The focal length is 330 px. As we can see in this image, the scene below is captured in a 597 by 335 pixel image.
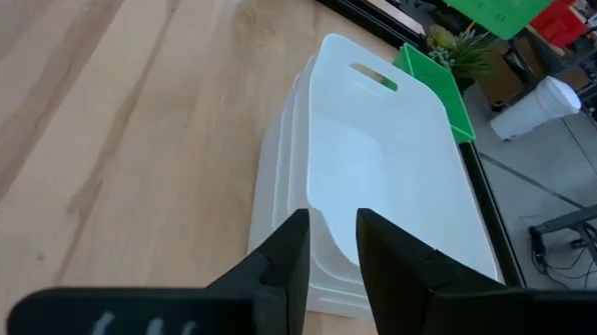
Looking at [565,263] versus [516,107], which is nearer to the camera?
[565,263]

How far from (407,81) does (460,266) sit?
262 millimetres

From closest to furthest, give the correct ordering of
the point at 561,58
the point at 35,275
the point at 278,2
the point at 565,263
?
1. the point at 35,275
2. the point at 278,2
3. the point at 565,263
4. the point at 561,58

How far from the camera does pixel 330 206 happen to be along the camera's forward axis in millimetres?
311

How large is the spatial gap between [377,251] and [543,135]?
4422 mm

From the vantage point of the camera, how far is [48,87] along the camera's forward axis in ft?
0.81

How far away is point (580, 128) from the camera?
147.08 inches

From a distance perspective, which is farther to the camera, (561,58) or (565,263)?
(561,58)

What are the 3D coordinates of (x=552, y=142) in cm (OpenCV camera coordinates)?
(285.0, -28.1, 360.3)

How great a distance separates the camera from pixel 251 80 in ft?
1.21

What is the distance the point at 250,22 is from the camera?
423 millimetres

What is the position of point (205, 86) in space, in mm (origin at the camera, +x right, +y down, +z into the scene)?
(-93, -82, 328)

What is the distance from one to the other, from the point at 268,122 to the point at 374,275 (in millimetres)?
278

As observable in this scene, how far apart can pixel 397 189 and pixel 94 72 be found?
288 millimetres

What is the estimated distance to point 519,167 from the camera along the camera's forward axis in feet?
9.32

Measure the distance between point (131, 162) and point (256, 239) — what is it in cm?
11.3

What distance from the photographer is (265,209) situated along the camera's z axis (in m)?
0.24

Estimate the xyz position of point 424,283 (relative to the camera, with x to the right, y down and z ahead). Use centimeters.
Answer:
(2.3, 2.2, 6.0)

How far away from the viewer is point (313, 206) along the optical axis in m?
0.17

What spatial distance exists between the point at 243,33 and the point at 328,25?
0.598 feet

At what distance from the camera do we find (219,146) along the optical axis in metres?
0.30

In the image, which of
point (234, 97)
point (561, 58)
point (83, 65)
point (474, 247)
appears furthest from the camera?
point (561, 58)

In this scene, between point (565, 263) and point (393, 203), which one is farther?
point (565, 263)
